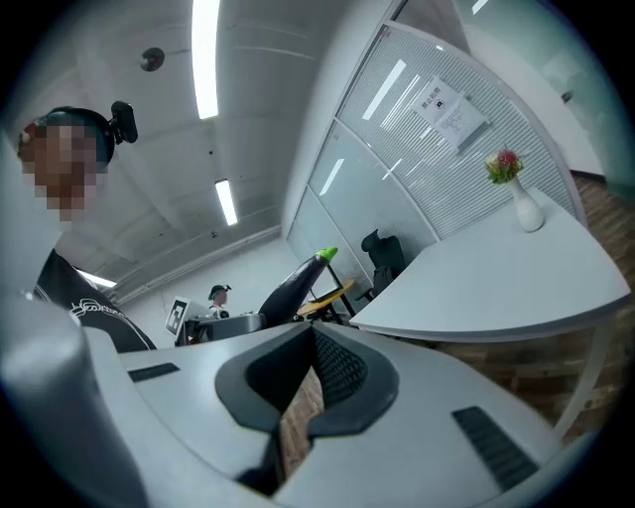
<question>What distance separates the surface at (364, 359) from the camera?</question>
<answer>roughly 0.06 meters</answer>
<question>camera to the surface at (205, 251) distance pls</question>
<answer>roughly 4.05 meters</answer>
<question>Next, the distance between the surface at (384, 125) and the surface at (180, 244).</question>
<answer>roughly 5.06 meters</answer>
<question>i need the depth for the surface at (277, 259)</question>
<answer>roughly 4.22 meters</answer>
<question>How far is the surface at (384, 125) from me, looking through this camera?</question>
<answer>roughly 1.05 meters</answer>
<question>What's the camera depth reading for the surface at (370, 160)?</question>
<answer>roughly 1.34 meters</answer>
